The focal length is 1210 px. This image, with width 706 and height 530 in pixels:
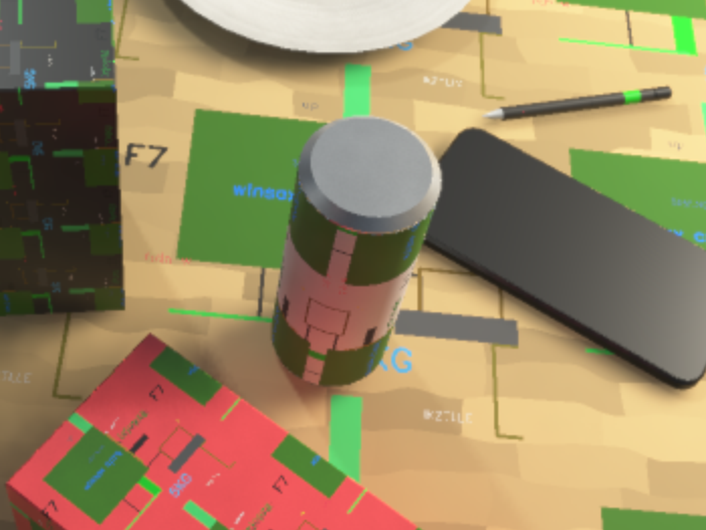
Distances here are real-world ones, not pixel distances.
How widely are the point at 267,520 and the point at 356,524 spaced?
0.032m

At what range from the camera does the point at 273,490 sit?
1.430 feet

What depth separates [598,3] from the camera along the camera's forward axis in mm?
691

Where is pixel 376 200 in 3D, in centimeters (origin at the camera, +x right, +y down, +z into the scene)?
(0.8, -2.3, 43.2)

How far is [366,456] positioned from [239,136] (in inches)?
7.08

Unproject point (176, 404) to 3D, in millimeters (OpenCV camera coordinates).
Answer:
(-65, 52, 448)

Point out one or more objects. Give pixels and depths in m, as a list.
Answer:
- can (351, 246): 0.438 m
- pen (579, 103): 0.640 m

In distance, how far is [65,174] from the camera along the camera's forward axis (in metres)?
0.452

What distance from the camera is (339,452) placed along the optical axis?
1.722ft

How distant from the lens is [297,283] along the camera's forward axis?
47.9 centimetres

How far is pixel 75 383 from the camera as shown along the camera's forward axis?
1.720 feet

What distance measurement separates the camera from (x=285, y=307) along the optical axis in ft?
1.652

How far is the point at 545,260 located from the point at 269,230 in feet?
0.437

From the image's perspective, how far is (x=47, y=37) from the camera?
0.421 meters
